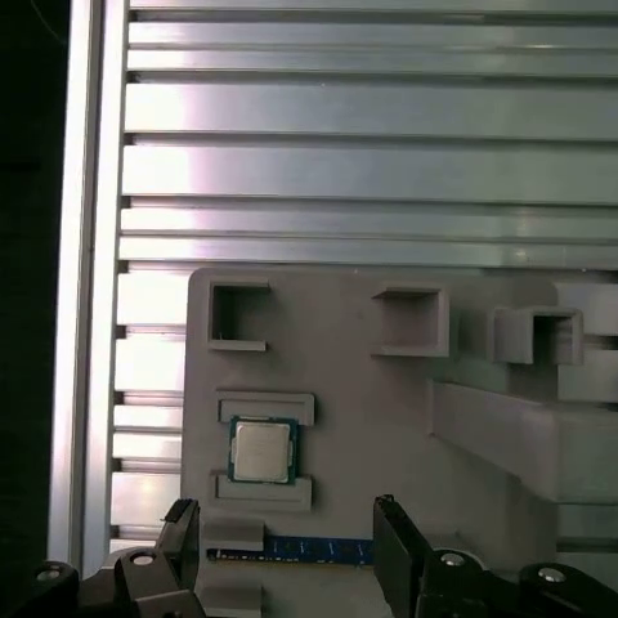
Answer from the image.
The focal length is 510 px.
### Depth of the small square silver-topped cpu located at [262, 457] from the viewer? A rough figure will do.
Roughly 28 centimetres.

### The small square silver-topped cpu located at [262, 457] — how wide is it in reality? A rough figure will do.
Roughly 3 centimetres.

